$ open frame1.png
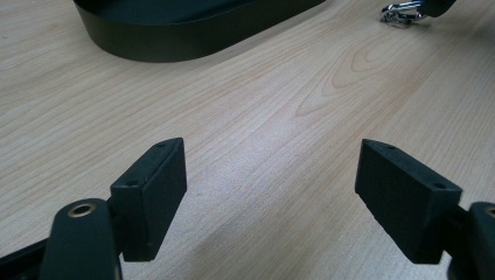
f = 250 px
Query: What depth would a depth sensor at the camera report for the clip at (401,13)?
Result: Close to 260 mm.
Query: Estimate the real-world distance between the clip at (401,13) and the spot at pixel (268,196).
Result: Looks like 253 mm.
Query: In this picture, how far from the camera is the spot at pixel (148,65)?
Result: Around 199 mm.
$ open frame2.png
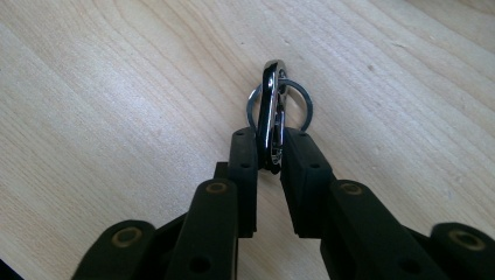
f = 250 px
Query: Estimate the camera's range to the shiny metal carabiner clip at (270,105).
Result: 93 mm.
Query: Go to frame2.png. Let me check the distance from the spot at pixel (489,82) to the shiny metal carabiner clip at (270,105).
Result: Approximately 106 mm.
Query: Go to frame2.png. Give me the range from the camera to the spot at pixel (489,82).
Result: The depth is 116 mm.
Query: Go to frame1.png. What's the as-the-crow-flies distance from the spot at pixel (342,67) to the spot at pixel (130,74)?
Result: The distance is about 170 mm.
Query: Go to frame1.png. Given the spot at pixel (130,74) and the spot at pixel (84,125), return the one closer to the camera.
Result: the spot at pixel (84,125)
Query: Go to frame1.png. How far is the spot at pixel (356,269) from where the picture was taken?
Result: Looks like 113 mm.
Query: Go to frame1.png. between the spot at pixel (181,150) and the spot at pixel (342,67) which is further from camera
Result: The spot at pixel (342,67) is farther.
